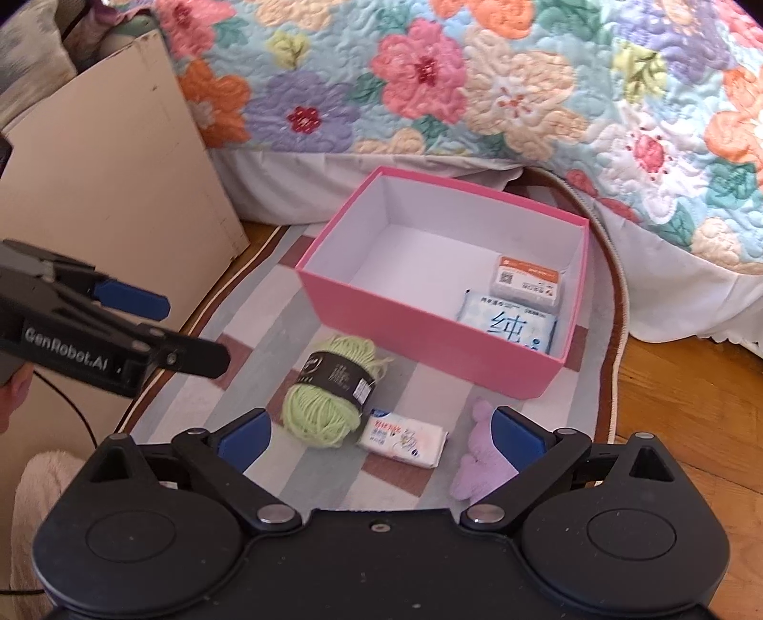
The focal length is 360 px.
To touch the blue wipes pack at pixel [508, 322] and then the green yarn ball, should the gripper travel to the left or right?
left
If the green yarn ball slides right in the image, does the sideways gap between it and the blue wipes pack at pixel [508, 322] get smaller?
yes
If the image were cropped to keep only x < width / 2, would the part of the small orange-labelled case at pixel [527, 282] be cut out?
yes
If you had to point to where the small orange-labelled case at pixel [527, 282] isn't, would you point left or right of centre?
left
